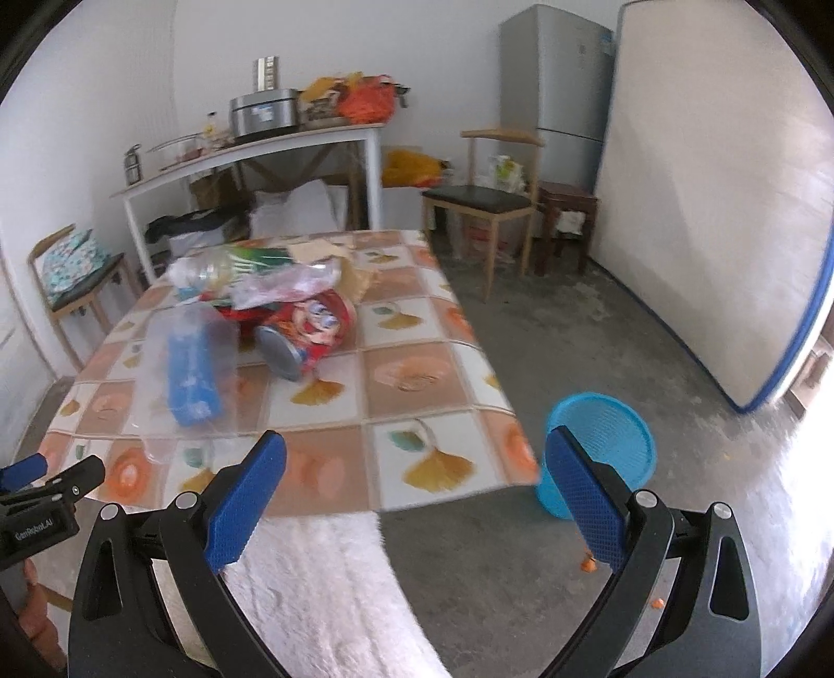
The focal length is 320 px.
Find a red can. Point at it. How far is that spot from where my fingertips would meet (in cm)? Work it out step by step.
Where the fingertips would meet: pixel (415, 433), depth ~ 12.9 cm
Red can: pixel (302, 330), depth ~ 28.3 cm
Ahead = object depth - fingertip depth = 28.3 - 12.9 = 15.4 cm
Right of the fingertips ~ -10.2 cm
Down from the fingertips ~ -4.9 cm
Straight-line distance = sqrt(ahead**2 + right**2 + down**2) = sqrt(15.4**2 + (-10.2)**2 + (-4.9)**2) = 19.1 cm
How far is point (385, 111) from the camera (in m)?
1.11
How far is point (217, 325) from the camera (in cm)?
31.1
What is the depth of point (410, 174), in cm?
197.2
